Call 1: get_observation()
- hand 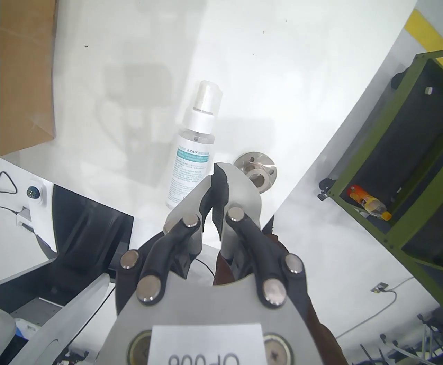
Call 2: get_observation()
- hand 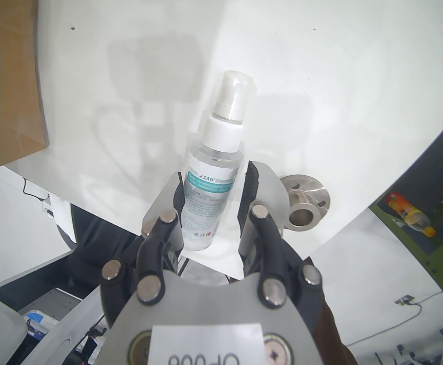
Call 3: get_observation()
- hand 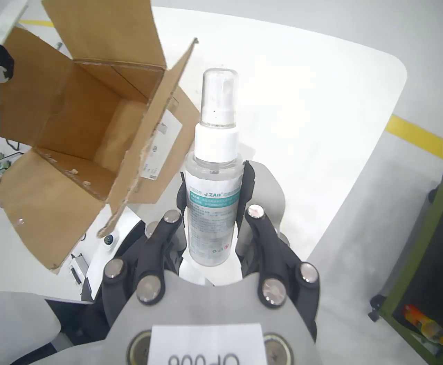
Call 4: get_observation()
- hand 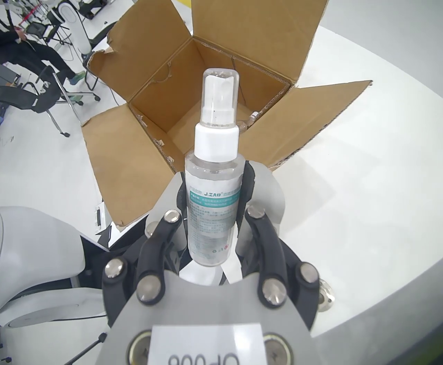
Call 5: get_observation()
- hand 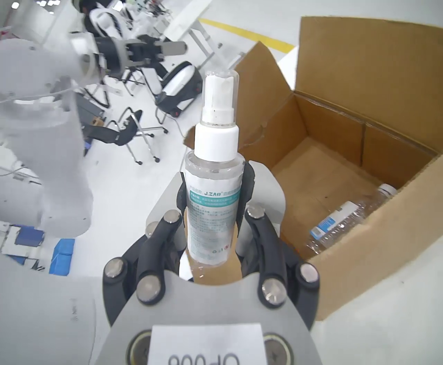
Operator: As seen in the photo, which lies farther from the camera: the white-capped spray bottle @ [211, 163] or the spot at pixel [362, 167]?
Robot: spot at pixel [362, 167]
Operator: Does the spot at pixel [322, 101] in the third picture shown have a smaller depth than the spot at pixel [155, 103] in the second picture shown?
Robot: No.
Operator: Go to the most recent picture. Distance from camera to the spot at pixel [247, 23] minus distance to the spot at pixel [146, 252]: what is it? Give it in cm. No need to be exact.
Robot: 200
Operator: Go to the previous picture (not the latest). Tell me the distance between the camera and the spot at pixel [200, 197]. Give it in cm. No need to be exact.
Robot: 10
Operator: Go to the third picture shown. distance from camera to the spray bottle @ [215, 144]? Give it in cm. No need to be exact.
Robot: 9
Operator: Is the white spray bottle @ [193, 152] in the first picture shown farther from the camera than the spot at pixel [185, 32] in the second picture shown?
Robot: Yes.
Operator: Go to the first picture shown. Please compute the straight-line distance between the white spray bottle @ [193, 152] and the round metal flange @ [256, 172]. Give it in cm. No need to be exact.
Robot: 7
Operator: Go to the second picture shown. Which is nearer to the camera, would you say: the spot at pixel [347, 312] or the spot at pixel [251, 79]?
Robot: spot at pixel [251, 79]
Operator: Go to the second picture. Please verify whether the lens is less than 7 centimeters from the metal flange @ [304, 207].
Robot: No.
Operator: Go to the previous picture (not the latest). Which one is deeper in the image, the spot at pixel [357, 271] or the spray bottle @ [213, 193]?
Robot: spot at pixel [357, 271]
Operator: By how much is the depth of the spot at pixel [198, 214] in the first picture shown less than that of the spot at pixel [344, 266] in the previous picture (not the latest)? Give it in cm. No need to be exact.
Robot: 19
